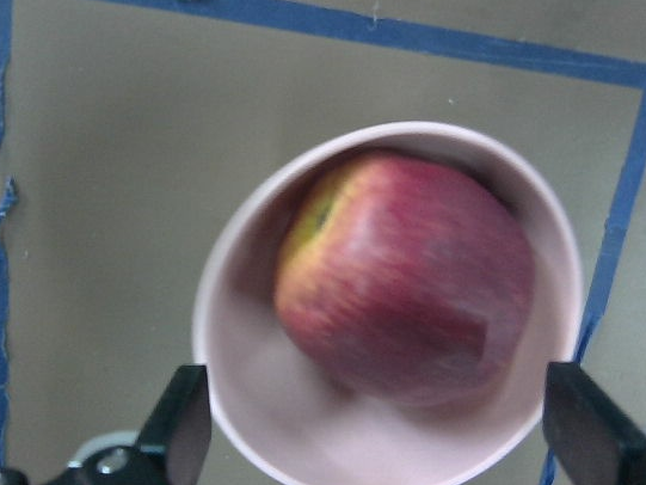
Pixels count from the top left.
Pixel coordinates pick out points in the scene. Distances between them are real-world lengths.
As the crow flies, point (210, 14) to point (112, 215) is 0.079 metres.
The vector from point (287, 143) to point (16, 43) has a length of 0.096 metres.
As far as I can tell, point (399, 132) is 0.203 metres from the camera.
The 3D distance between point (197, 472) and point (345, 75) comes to 0.141 metres.
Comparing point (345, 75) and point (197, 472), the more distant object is point (345, 75).
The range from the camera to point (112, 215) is 0.206 metres.
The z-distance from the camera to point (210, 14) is 0.194 metres.
